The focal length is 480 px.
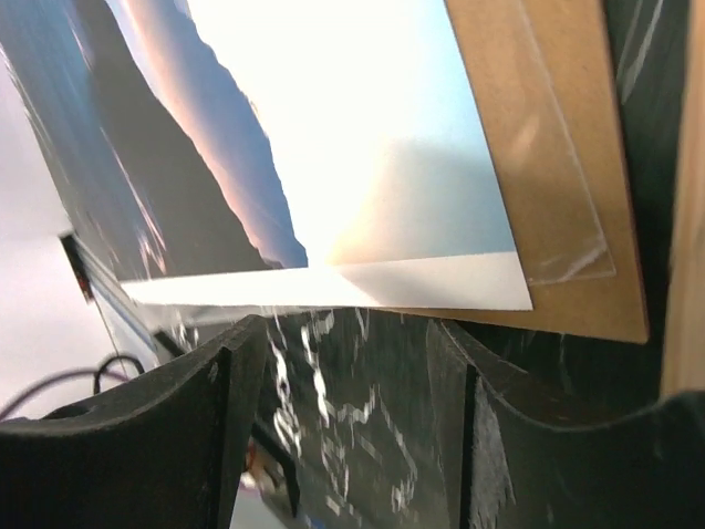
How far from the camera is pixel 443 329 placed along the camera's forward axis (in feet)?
0.414

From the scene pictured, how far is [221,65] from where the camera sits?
175mm

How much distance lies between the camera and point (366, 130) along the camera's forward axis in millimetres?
135

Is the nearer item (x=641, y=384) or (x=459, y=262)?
(x=641, y=384)

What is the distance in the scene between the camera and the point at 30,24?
0.325m

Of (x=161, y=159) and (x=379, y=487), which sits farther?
(x=161, y=159)

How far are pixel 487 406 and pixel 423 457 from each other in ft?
0.402

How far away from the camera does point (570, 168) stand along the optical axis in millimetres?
98

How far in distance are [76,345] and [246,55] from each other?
57.9 centimetres

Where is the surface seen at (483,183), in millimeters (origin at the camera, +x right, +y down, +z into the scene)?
(32, -20, 115)

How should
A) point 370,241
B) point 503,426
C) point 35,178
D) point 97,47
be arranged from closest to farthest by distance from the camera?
point 503,426 → point 370,241 → point 97,47 → point 35,178

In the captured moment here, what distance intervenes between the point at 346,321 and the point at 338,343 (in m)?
0.017

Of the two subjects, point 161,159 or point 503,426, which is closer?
point 503,426

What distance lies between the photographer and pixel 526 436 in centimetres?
6.1

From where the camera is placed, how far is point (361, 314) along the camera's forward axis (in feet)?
0.587

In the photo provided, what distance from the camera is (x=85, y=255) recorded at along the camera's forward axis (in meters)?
0.532

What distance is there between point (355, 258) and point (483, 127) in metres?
0.069

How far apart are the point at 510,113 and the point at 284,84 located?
0.078 meters

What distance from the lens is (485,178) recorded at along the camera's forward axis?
11.4 centimetres

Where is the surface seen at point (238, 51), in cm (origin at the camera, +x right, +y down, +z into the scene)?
(-3.8, -7.2, 16.3)

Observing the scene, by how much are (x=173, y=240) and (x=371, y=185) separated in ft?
0.628

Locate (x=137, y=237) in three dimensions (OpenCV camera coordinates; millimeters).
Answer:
(-154, -19, 350)

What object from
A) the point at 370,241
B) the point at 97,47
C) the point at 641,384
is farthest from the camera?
the point at 97,47
